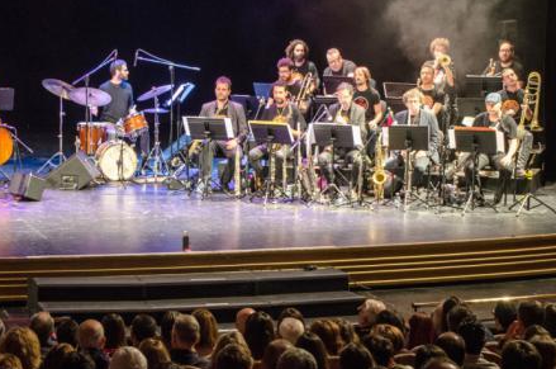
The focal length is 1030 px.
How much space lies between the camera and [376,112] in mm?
13205

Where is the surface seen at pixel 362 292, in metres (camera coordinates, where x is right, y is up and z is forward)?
(0.80, -1.02, 9.70)

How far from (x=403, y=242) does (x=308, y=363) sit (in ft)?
19.1

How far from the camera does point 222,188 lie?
13497 mm

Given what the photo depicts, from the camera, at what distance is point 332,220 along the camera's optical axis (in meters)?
11.3

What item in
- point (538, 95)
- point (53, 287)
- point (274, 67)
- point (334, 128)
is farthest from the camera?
point (274, 67)

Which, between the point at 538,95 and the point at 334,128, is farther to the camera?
the point at 538,95

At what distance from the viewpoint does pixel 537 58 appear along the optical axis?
14.8 metres

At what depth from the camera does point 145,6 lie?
17551 millimetres

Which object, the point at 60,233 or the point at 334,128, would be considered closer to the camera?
the point at 60,233

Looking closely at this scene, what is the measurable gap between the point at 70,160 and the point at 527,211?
5778 millimetres

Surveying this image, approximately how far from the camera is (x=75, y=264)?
29.2 ft

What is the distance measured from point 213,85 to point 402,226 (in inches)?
300

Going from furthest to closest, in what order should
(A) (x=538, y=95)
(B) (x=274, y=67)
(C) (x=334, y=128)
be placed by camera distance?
(B) (x=274, y=67) → (A) (x=538, y=95) → (C) (x=334, y=128)

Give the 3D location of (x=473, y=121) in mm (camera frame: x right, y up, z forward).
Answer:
(2430, 788, 12874)

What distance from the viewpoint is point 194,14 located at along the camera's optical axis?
17487 mm

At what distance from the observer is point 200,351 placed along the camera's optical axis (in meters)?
5.85

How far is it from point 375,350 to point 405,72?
11827 mm

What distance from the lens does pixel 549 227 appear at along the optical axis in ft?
36.2

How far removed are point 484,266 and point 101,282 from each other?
386 cm

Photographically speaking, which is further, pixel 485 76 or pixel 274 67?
pixel 274 67

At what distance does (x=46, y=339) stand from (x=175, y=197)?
6878 millimetres

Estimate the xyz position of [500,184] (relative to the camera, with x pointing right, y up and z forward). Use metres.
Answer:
(2.72, 0.00, 12.61)
